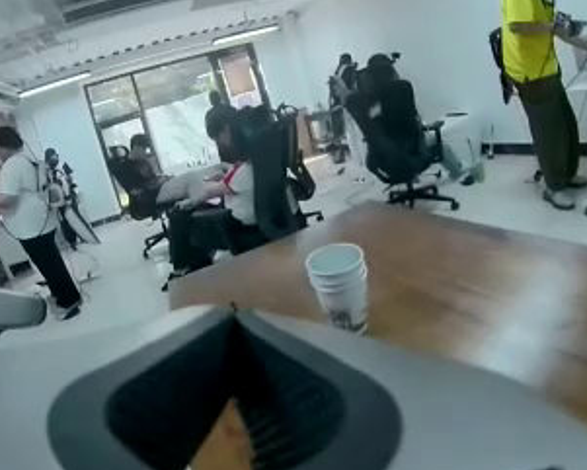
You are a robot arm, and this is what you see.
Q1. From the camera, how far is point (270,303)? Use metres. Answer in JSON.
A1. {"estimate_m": 0.550}

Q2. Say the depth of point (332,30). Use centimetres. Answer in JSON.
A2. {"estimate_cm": 418.2}

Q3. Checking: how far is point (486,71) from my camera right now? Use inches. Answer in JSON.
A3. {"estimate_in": 102.4}

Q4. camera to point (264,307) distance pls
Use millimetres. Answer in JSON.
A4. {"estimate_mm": 541}

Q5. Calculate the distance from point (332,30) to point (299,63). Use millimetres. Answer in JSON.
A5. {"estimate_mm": 967}

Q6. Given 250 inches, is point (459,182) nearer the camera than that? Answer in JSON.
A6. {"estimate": true}

